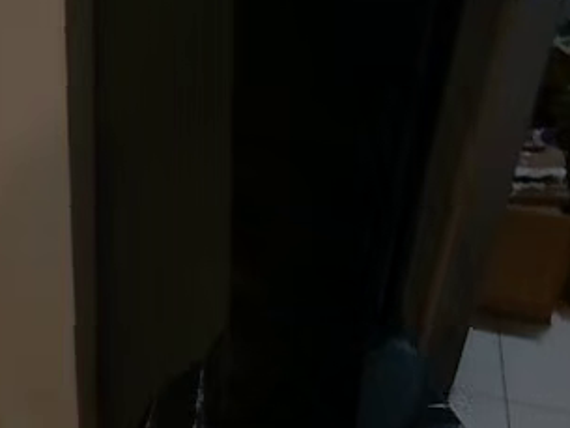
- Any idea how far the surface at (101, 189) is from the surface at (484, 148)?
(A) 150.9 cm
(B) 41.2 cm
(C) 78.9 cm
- (B)
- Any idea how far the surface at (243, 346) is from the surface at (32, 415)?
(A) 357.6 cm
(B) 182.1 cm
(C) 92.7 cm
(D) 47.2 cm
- (C)
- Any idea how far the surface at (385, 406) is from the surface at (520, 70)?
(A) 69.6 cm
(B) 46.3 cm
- (A)
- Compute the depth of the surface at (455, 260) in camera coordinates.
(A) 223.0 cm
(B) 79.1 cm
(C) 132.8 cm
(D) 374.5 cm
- (B)
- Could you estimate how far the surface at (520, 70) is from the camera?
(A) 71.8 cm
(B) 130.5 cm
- (A)
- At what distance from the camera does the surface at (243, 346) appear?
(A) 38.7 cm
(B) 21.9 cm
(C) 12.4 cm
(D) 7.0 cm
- (D)
